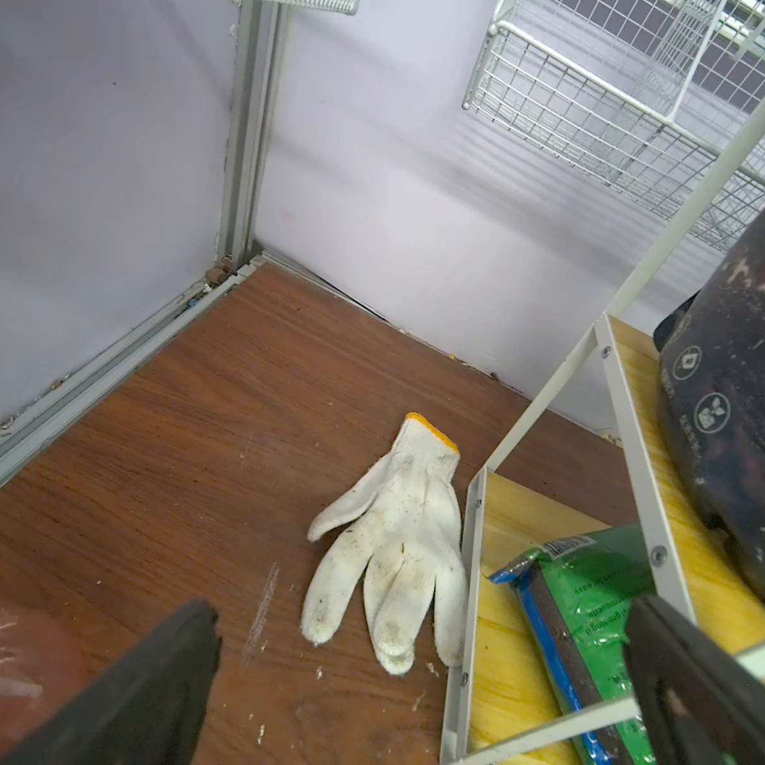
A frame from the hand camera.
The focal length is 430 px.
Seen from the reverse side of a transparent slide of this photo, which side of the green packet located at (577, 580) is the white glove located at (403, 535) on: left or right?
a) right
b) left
a
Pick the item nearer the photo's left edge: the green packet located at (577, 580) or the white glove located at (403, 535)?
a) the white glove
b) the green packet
a
